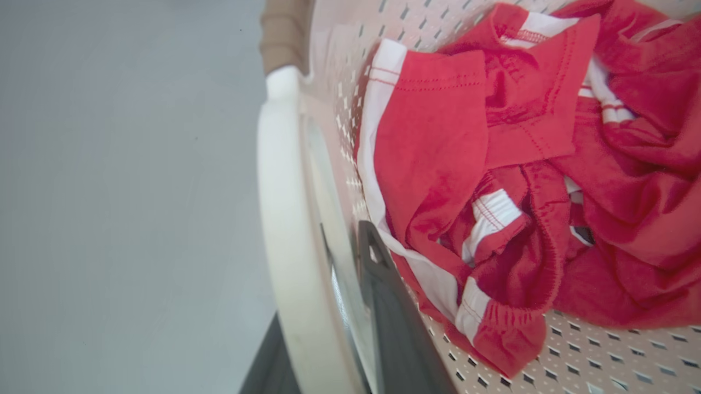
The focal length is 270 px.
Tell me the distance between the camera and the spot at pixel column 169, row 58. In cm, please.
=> 35.4
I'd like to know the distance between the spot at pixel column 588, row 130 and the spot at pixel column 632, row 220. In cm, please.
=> 5.8
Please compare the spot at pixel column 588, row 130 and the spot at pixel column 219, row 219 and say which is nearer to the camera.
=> spot at pixel column 588, row 130
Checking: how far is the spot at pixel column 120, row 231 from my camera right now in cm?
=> 37.3
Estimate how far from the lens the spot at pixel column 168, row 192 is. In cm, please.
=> 37.2
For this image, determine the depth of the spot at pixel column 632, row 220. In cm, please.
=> 14.4
